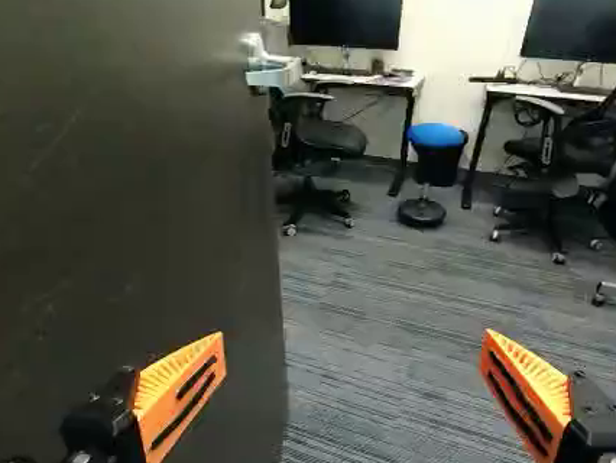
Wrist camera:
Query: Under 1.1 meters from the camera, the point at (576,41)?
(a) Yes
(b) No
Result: b
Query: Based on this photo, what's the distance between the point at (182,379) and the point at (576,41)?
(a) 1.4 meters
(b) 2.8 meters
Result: b
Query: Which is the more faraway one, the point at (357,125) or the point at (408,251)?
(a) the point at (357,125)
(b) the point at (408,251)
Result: a
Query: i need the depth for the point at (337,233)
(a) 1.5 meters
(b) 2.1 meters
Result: b
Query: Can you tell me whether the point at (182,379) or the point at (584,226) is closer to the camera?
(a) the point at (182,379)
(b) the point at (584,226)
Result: a
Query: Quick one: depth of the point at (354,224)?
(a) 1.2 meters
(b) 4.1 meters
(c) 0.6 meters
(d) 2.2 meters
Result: d
